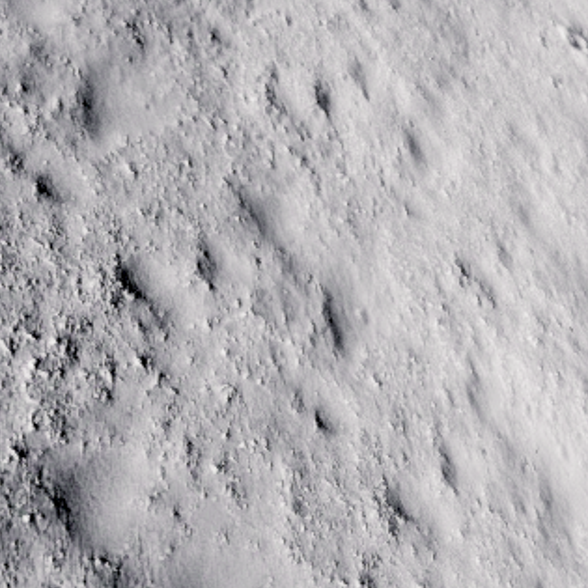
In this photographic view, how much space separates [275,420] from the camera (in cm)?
692

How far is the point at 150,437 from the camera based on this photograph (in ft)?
19.5

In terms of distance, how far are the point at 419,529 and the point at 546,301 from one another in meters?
5.05

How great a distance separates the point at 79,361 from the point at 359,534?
367 cm

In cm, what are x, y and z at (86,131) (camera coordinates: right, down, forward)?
(-245, -192, 671)

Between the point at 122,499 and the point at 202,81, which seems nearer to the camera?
the point at 122,499

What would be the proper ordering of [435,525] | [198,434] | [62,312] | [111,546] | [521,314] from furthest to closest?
[521,314]
[435,525]
[198,434]
[62,312]
[111,546]

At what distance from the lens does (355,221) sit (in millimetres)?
8994

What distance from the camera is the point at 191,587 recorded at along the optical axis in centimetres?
571

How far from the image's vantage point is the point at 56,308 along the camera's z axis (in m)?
5.79

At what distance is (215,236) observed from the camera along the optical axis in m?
7.33

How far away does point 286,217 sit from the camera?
8220 millimetres

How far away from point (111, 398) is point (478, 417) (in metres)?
5.41

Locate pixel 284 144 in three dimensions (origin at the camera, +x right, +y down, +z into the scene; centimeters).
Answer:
(-16, -226, 873)

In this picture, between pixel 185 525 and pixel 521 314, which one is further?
pixel 521 314

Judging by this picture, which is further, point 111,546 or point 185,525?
point 185,525

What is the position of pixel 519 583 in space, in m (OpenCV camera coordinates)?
(2.80, 3.57, 8.20)

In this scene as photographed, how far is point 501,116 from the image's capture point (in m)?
12.4

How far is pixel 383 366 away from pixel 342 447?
1.35 metres

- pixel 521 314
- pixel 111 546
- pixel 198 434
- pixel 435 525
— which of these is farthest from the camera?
pixel 521 314

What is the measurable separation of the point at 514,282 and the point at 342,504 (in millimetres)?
5365

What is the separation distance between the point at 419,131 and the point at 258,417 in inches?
255

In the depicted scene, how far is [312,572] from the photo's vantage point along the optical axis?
6550mm
